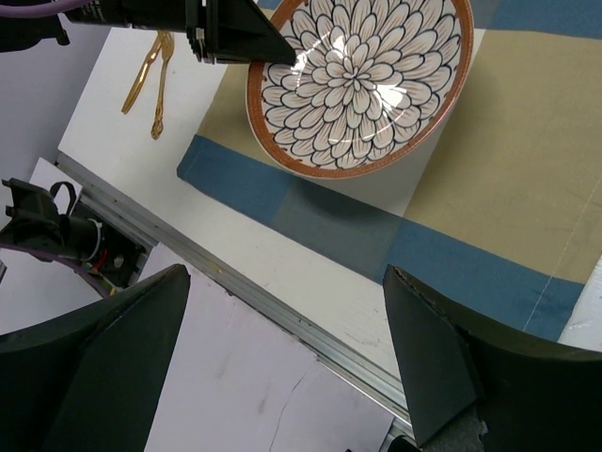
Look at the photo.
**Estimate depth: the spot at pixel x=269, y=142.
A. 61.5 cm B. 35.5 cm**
B.

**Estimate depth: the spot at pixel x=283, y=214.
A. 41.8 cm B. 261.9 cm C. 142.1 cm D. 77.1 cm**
A.

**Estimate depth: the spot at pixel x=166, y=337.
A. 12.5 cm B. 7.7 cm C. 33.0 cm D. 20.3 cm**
A.

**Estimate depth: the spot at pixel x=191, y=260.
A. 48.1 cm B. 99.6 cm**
A.

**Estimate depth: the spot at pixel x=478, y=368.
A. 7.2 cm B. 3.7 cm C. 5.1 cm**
A.

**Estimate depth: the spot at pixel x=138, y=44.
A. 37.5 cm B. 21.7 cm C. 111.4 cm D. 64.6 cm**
D.

